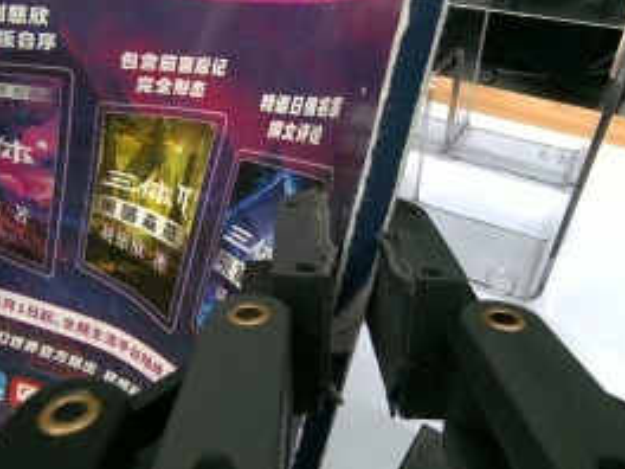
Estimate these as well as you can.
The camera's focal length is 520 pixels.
The difference in camera distance, pixel (581,34) minus pixel (439,5), is 54.4 inches.
From the viewpoint of this photo, the purple magazine at (124,114) is 5.7 inches away.
The 3D distance between pixel (98,193) and pixel (55,238) comes to 0.9 inches.
From the viewpoint of this photo, pixel (98,193) is 6.2 inches away.
